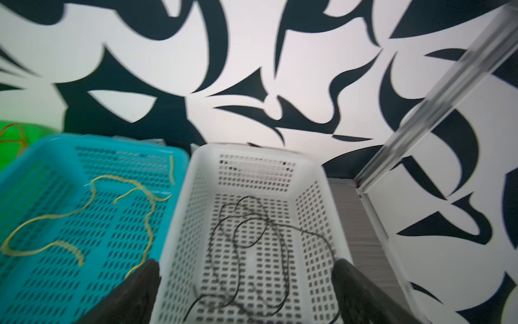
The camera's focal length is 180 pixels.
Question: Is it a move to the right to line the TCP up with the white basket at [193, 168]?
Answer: no

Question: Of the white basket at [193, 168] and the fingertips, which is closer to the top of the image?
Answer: the white basket at [193, 168]

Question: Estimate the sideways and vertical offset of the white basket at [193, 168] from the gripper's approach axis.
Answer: left 4.0 in, down 2.6 in

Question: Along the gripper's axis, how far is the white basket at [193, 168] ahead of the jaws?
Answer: ~8.8 in

